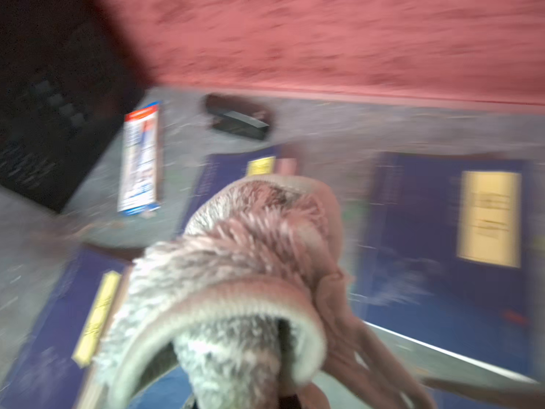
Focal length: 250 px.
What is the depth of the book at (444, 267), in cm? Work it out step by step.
Physical size ≈ 18.8 cm
Edge pixels: (440, 351), (451, 156)
Size in pixels = √((451 - 440)² + (351 - 156)²) = 195 px
Depth = focal length · physical size / size in pixels = 250 · 18.8 / 195 = 24.1 cm
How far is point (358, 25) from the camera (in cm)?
29.5
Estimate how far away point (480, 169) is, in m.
0.25
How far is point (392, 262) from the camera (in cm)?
25.2
